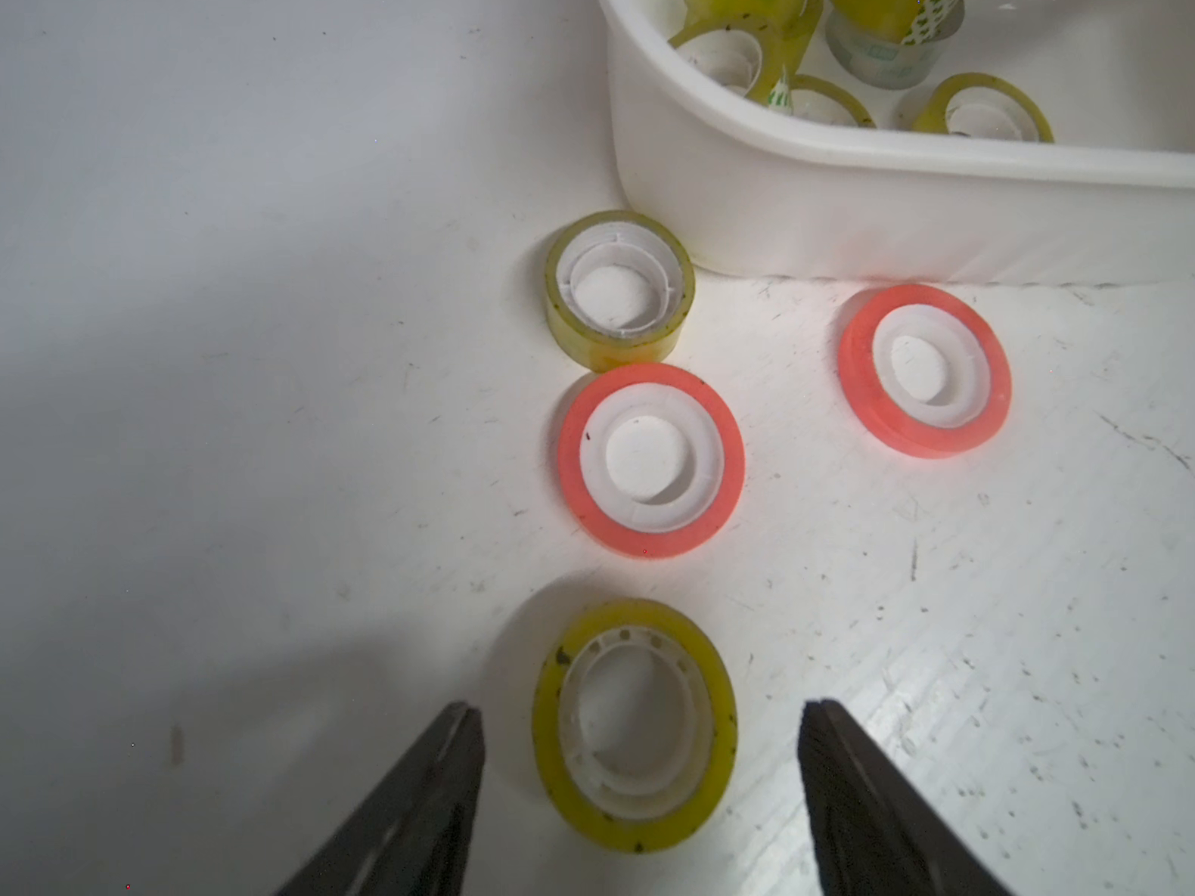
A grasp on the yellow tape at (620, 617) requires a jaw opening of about 4.4cm.
